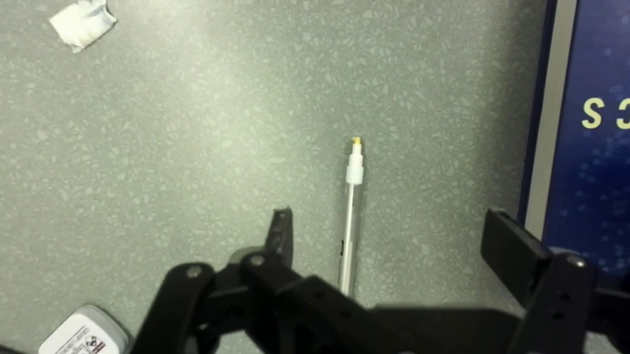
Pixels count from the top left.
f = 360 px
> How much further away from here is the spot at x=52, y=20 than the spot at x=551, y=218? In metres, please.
0.031 m.
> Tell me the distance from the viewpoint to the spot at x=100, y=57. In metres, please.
0.237 m.
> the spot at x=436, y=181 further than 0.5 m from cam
No.
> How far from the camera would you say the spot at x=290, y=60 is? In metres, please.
0.228 m.
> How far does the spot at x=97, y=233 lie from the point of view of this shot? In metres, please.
0.265 m.
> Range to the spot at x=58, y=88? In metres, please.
0.243 m.
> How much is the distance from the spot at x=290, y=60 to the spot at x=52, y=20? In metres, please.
0.155 m.
